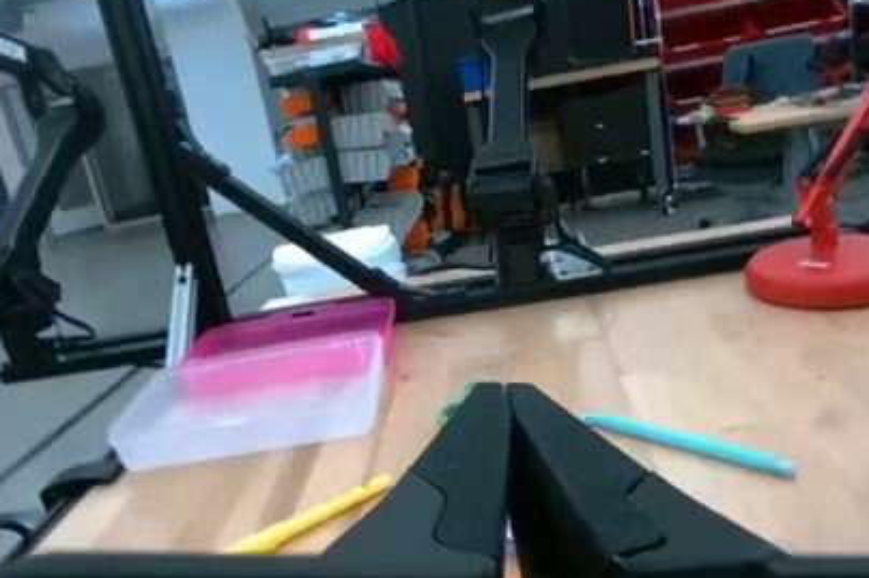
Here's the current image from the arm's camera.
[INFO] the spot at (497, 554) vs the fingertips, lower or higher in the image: Lower
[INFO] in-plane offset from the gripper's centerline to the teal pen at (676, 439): Right: 14.4 centimetres, down: 18.6 centimetres
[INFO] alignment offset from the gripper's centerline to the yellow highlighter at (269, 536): Left: 10.9 centimetres, down: 22.8 centimetres
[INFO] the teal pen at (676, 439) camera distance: 44.2 centimetres
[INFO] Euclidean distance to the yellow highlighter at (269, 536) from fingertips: 35.2 centimetres
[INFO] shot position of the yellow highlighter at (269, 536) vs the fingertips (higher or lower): Lower
